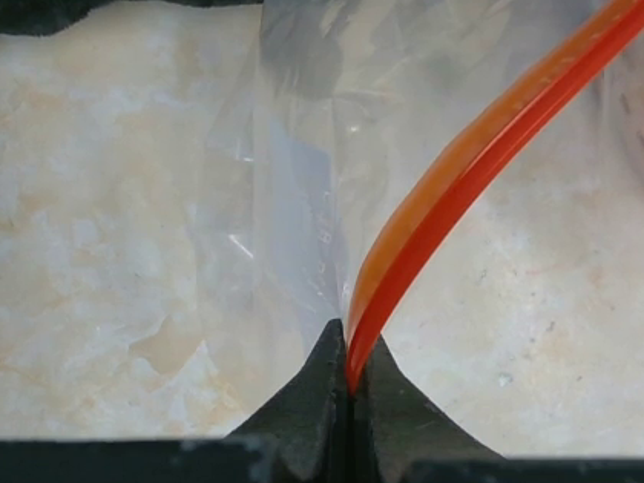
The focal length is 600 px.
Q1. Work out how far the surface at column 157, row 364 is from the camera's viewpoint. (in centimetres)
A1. roughly 34.6 cm

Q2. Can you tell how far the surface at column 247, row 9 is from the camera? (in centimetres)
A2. roughly 34.8 cm

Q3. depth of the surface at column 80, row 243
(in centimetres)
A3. roughly 34.4 cm

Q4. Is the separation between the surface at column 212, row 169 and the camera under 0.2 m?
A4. no

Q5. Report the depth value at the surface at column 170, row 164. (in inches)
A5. roughly 13.6 in

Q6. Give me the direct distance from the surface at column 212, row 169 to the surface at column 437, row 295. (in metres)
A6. roughly 0.151 m

